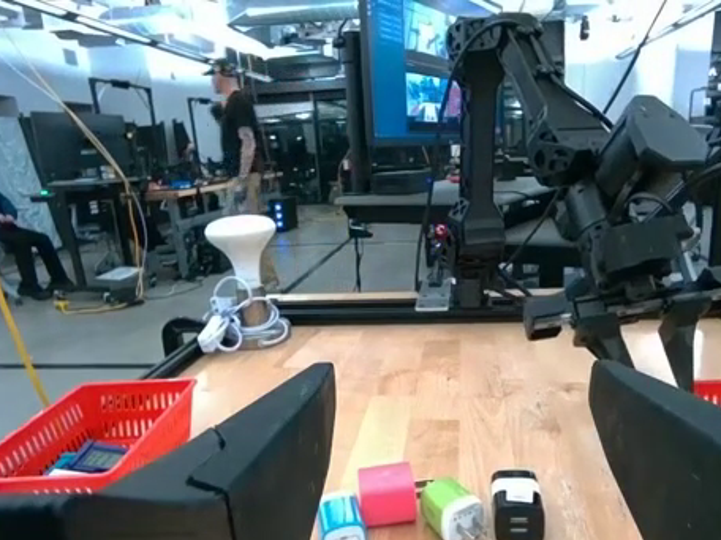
Is it more than 49 cm in a straight line from the gripper's fingertips to the blue charger at x=340, y=521? Answer: no
which way do i move the gripper sideways to line up with the pink charger at x=386, y=480? Answer: left
robot gripper, avoid the pink charger at x=386, y=480: which vertical image direction? Answer: up
